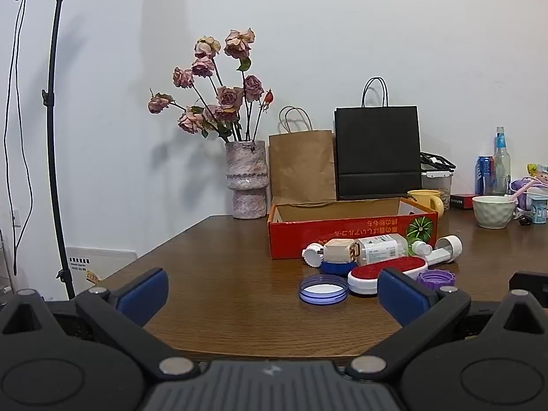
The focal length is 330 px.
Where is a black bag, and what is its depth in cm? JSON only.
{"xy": [376, 144], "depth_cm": 91.7}
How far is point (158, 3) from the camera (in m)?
1.080
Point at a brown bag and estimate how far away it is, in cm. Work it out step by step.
Location: (301, 156)
Edge pixels: (269, 156), (333, 153)
Apparent size = √((333 − 269)² + (156 − 153)²) = 64 px
True size ≈ 20.3 cm
Depth = focal length × true size ÷ apparent size = 330 × 20.3 ÷ 64 = 104.7 cm
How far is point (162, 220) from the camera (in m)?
1.171
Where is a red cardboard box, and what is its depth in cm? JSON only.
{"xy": [296, 226], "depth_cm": 58.6}
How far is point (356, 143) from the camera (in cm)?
92.9
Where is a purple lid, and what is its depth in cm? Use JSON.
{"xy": [432, 277], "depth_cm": 39.2}
